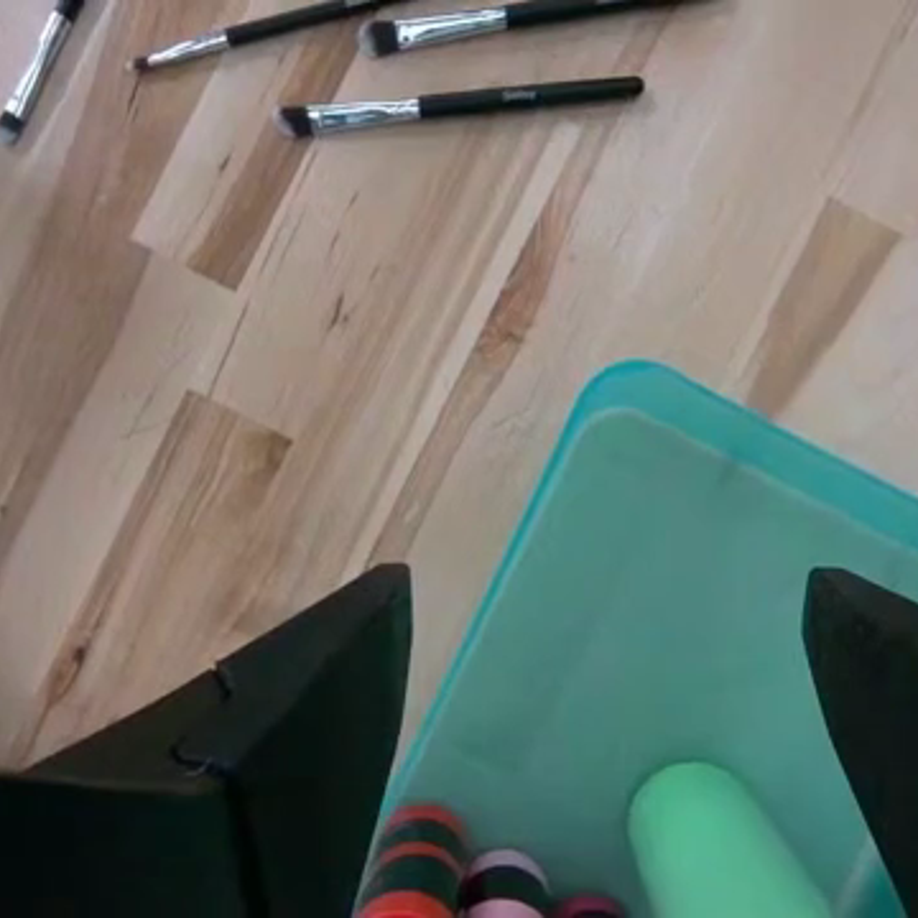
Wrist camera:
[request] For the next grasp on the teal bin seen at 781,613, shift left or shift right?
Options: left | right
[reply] right
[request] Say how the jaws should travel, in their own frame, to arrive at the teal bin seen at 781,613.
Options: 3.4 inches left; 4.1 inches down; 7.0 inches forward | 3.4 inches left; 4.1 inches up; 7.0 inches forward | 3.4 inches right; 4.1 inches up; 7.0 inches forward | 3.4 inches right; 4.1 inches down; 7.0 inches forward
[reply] 3.4 inches right; 4.1 inches down; 7.0 inches forward
